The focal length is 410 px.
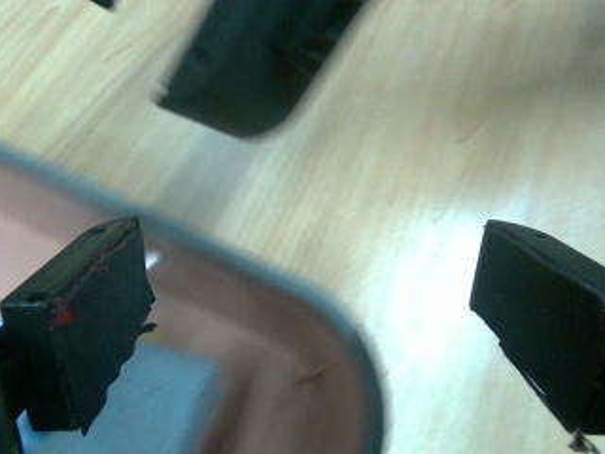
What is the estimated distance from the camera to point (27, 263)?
202 mm

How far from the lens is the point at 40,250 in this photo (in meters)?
0.205

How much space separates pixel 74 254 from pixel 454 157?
22.7 cm

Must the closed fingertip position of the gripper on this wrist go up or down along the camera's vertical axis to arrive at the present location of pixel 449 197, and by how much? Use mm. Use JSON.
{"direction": "up", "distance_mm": 24}

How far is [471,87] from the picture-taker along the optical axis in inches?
10.78

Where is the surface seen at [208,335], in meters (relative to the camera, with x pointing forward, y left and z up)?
(0.197, 0.046, -0.053)

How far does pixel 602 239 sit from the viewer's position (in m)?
0.242

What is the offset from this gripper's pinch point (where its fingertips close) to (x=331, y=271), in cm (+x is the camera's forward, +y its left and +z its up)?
(10.5, -1.4, -1.6)

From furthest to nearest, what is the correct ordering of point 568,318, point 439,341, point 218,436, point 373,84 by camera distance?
point 373,84
point 439,341
point 218,436
point 568,318

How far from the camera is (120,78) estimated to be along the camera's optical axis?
0.826 ft

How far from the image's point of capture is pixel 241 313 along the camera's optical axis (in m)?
0.195

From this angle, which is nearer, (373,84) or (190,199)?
(190,199)

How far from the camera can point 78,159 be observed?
228mm

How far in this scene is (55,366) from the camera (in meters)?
0.061

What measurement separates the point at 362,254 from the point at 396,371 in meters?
0.061

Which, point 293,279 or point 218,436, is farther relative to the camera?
point 293,279

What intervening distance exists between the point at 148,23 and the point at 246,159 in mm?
126

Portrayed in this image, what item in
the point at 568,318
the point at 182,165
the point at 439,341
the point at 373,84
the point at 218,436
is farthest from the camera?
the point at 373,84

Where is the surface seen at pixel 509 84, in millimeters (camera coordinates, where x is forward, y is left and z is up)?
(278, -135, 93)

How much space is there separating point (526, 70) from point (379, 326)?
20.3 cm

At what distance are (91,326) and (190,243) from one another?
62 mm

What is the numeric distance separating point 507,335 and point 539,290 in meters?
0.014

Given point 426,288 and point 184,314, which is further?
point 426,288

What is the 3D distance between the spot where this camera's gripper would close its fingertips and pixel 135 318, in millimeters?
48

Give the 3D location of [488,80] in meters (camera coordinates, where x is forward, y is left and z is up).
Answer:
(0.277, -0.121, 0.096)

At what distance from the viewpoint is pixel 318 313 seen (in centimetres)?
12.3

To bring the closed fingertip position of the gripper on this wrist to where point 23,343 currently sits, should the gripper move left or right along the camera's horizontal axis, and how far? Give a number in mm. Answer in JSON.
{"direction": "left", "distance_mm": 44}
